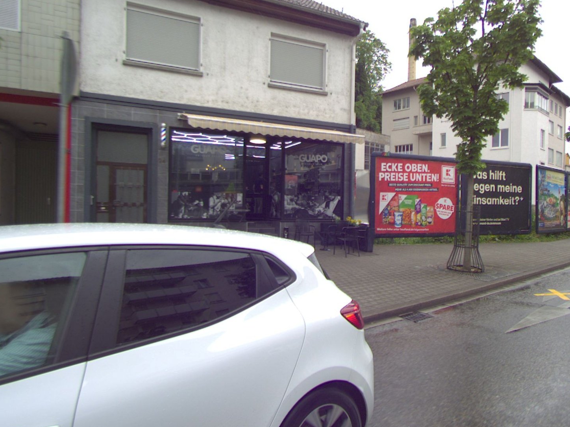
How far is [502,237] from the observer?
15.1 metres

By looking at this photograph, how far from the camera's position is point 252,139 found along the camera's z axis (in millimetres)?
12400

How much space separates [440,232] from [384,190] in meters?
2.77

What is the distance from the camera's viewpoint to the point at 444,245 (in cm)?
1281

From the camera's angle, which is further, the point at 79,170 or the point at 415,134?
the point at 415,134

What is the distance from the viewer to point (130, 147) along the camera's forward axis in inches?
423

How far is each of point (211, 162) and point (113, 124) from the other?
7.18 metres

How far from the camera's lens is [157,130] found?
34.8 feet

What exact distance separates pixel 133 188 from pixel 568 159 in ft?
241

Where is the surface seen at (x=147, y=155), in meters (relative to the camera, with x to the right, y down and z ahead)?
(-3.69, -1.51, 10.86)

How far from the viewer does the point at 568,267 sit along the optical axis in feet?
31.8

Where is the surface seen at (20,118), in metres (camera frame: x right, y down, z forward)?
(-7.60, -2.65, 11.84)

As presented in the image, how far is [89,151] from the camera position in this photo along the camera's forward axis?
10079 millimetres

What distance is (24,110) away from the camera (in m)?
10.8

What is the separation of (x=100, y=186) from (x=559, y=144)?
221ft

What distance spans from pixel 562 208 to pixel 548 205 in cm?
180

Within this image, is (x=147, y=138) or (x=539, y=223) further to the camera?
(x=539, y=223)

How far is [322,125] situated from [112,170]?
6178 mm

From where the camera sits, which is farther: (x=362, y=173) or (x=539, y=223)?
(x=539, y=223)

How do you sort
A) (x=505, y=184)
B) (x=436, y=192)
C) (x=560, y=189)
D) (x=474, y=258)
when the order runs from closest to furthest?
(x=474, y=258) < (x=436, y=192) < (x=505, y=184) < (x=560, y=189)

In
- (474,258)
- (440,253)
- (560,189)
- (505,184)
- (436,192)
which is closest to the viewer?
(474,258)

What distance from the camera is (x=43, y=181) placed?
14.1 m

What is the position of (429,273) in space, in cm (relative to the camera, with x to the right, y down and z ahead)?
(312, 123, 821)
